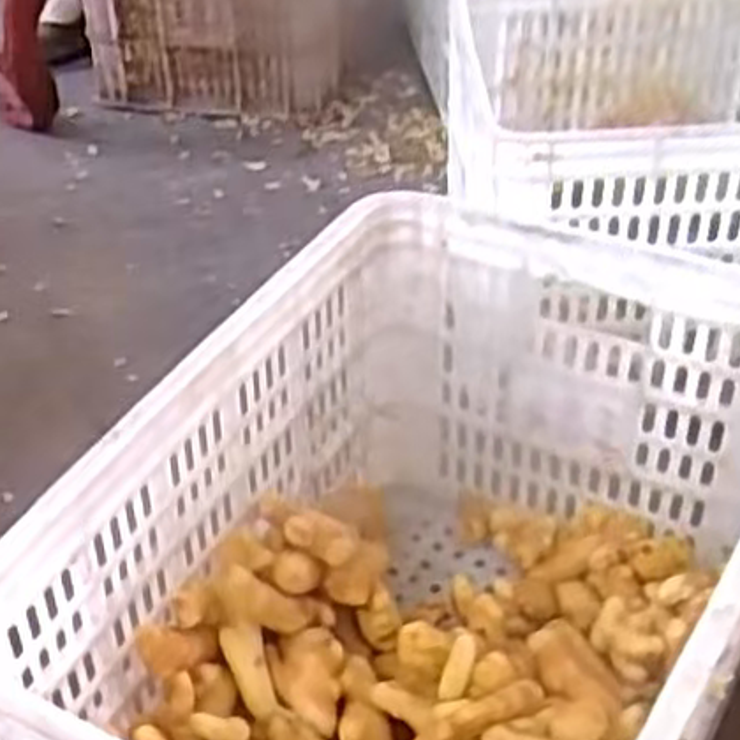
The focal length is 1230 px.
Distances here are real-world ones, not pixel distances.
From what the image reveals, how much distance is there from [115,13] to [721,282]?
107.5 centimetres

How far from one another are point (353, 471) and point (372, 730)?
0.284m

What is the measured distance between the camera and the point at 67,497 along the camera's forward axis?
2.281 ft

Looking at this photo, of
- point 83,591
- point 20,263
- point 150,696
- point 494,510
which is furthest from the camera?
point 20,263

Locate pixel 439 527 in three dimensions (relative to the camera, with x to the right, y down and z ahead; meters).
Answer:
(0.059, 0.134, 1.046)

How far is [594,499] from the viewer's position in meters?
0.997

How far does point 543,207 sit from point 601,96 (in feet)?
1.220

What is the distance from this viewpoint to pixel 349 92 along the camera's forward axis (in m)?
1.738

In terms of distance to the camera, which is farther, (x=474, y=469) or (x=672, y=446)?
(x=474, y=469)

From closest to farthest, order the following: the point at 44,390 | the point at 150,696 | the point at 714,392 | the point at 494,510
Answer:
the point at 150,696 → the point at 714,392 → the point at 494,510 → the point at 44,390

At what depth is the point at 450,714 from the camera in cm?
79.8

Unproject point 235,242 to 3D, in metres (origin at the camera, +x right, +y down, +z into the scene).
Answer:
(-0.152, -0.142, 1.397)

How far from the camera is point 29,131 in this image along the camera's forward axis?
1679 mm

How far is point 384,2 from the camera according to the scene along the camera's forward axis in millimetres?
1686

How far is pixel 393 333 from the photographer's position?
39.85 inches

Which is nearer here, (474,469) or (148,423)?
(148,423)

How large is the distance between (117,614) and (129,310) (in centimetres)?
61.8

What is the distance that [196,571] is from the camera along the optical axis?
855 mm

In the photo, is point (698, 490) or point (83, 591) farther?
point (698, 490)

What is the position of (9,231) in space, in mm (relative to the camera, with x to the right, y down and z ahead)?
(-435, -168, 1481)

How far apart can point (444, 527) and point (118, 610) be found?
352 mm

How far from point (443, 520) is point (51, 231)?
691 millimetres

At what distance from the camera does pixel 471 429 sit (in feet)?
3.417
